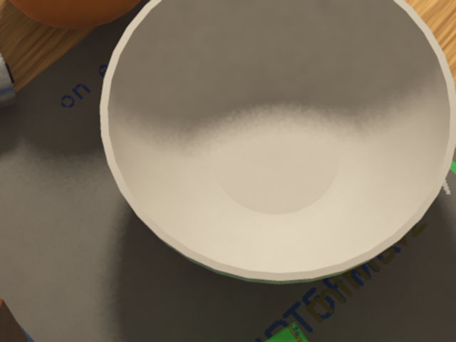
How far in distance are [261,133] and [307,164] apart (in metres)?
0.024

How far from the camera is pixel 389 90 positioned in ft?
1.795

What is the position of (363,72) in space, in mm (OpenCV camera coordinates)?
(58, -42, 554)

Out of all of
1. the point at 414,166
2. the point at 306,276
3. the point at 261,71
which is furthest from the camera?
the point at 261,71

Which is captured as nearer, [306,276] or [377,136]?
[306,276]

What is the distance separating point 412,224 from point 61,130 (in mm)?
163

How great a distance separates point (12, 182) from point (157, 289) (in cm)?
7.9

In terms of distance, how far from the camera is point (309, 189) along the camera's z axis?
1.795 ft

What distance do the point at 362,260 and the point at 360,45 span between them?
0.109m

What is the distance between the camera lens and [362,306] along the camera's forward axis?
53.3 cm

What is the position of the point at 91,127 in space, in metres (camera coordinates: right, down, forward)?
(-0.059, -0.019, 0.562)

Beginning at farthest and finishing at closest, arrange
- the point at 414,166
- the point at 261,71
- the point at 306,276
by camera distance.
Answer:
the point at 261,71, the point at 414,166, the point at 306,276

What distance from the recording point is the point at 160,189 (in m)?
0.532

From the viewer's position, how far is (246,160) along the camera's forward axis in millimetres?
552

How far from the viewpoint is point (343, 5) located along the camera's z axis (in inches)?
21.48

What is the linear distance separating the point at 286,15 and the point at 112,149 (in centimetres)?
10.5

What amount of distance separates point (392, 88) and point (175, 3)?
98 mm

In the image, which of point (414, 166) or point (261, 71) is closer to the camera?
point (414, 166)

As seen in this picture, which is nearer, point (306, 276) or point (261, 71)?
point (306, 276)

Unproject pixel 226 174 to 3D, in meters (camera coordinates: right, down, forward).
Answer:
(0.000, 0.001, 0.550)

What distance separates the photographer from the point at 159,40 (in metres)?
0.540

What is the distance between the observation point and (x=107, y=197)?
0.551 meters

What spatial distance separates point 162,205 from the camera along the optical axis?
0.526 metres
